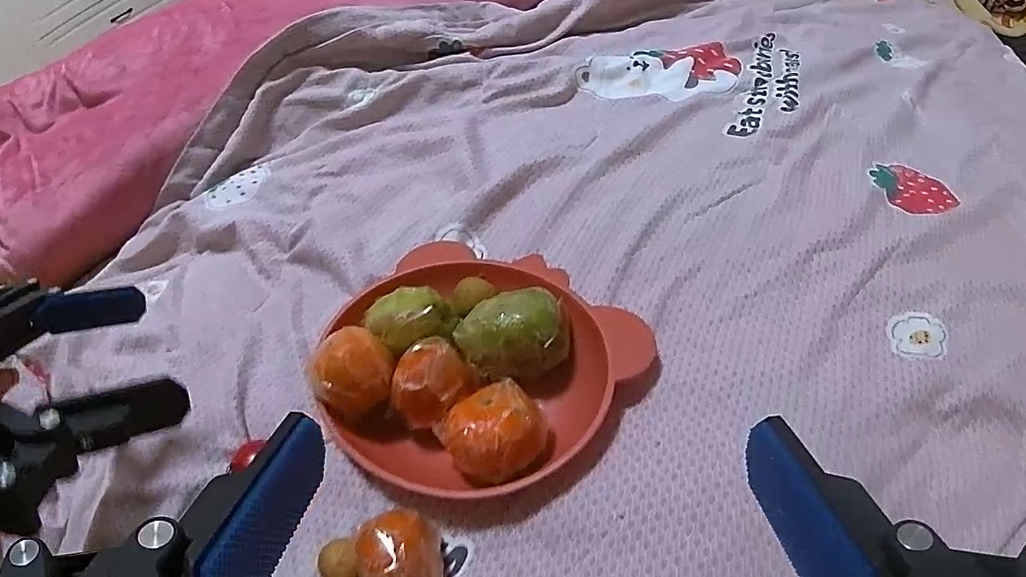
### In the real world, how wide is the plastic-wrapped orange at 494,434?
42 mm

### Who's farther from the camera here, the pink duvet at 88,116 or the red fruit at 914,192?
the pink duvet

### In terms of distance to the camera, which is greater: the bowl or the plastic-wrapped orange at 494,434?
the bowl

